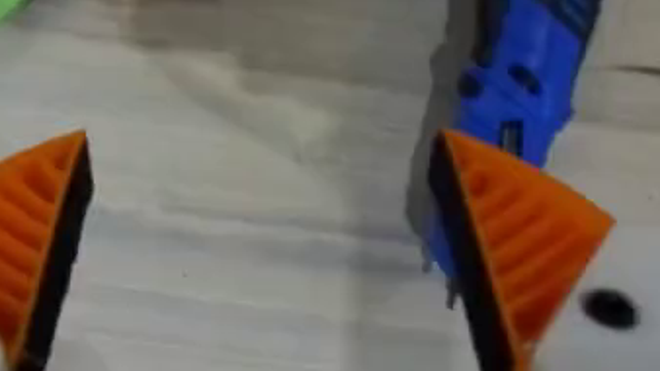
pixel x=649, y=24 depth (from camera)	14.1 inches
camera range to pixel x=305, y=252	16.0 inches
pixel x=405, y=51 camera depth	13.8 inches
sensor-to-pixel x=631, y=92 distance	14.8 inches
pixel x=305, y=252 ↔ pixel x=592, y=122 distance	6.5 inches
